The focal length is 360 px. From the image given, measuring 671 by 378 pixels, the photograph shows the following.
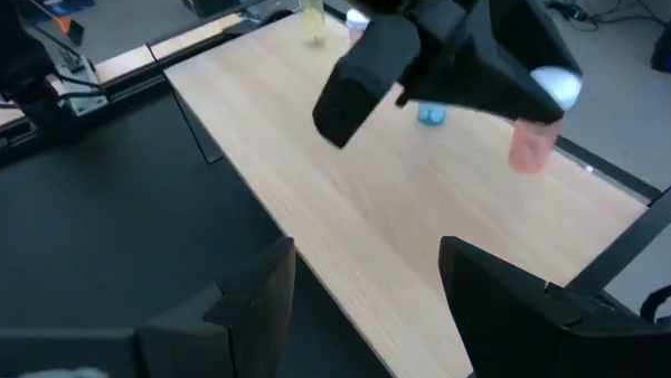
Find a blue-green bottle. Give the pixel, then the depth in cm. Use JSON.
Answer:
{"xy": [431, 115], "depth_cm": 28.7}

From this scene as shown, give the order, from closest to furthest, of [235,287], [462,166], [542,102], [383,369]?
[235,287] < [542,102] < [462,166] < [383,369]

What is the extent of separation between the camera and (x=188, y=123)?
0.542m

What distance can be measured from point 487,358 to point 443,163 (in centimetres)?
20.2

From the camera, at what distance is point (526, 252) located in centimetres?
21.8

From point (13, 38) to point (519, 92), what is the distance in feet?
1.918

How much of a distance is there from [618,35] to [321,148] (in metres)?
2.579

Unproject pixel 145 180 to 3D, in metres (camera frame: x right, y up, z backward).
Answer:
(-0.256, 0.011, -0.482)

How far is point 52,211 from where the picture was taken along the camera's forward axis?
0.460m

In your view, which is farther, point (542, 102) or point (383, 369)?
point (383, 369)

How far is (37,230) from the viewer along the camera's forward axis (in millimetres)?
443

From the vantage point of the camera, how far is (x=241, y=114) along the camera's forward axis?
0.324 meters

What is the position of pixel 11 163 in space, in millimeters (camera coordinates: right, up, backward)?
(-479, 37, -523)

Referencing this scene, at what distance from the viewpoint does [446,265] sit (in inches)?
3.96

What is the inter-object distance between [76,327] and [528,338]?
1.438 ft

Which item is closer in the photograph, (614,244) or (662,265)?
(614,244)

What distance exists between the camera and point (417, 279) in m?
0.214

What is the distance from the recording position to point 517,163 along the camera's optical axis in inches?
9.95
